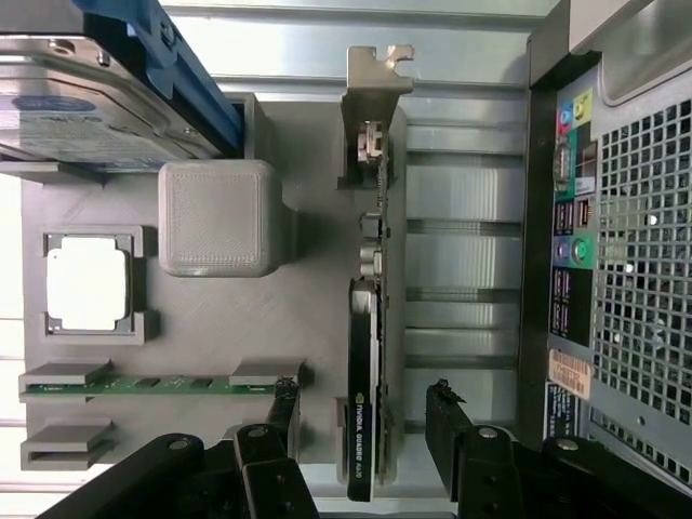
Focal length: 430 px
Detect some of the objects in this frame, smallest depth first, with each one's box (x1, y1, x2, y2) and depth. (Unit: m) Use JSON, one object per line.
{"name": "gray plastic cube", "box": [159, 160, 291, 278], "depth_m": 0.103}
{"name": "hard drive", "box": [0, 0, 243, 173], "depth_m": 0.113}
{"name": "green RAM stick", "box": [25, 374, 275, 397], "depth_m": 0.226}
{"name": "gray plastic board", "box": [23, 103, 405, 463], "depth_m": 0.245}

